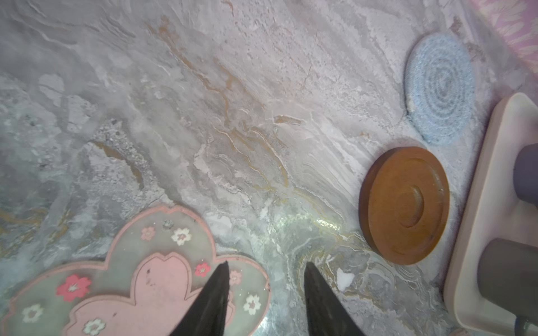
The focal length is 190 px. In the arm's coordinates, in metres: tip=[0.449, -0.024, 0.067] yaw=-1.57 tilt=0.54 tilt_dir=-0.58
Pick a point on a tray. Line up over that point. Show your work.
Tray: at (490, 200)
Where the gripper would land: (243, 233)
Error right in the image ≈ 0.314 m
Error up in the image ≈ 0.006 m
Image right, in the arm's axes = (cos(yaw), sin(yaw)) = (cos(-1.57), sin(-1.57)) = (0.001, -1.000)
Image up, in the arm's axes = (-sin(yaw), cos(yaw)) = (1.000, 0.001)
Move = error right × image right + error up × image up = 0.314 × (0.001, -1.000) + 0.006 × (1.000, 0.001) = (0.006, -0.314) m
Target = tip + move = (0.449, -0.024) + (0.006, -0.314) = (0.455, -0.338) m
Distance to move = √(0.006² + (-0.314)²) = 0.314 m
Lined up before moving (within 0.02 m)? 0.314 ≥ 0.02, so no
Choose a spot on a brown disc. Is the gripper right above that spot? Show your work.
Brown disc: at (404, 198)
Where the gripper would land: (243, 233)
Error right in the image ≈ 0.159 m
Error up in the image ≈ 0.017 m
Image right, in the arm's axes = (cos(yaw), sin(yaw)) = (cos(-1.57), sin(-1.57)) = (0.001, -1.000)
Image up, in the arm's axes = (-sin(yaw), cos(yaw)) = (1.000, 0.001)
Move = error right × image right + error up × image up = 0.159 × (0.001, -1.000) + 0.017 × (1.000, 0.001) = (0.017, -0.159) m
Target = tip + move = (0.449, -0.024) + (0.017, -0.159) = (0.466, -0.183) m
Distance to move = √(0.017² + (-0.159)²) = 0.160 m
Lined up (within 0.02 m)? 0.160 ≥ 0.02, so no
